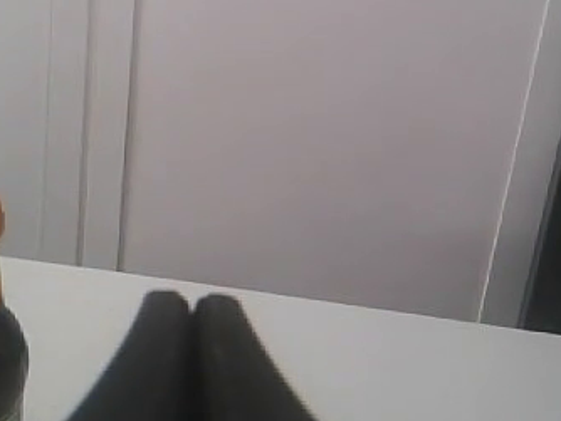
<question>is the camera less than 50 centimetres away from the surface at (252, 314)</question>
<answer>no</answer>
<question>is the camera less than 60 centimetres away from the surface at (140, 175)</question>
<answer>no</answer>
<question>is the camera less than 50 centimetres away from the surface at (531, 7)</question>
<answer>no</answer>
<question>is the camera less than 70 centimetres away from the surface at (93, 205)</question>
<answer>no</answer>
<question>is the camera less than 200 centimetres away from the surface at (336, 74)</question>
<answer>yes</answer>
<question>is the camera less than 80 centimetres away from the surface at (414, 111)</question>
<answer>no</answer>
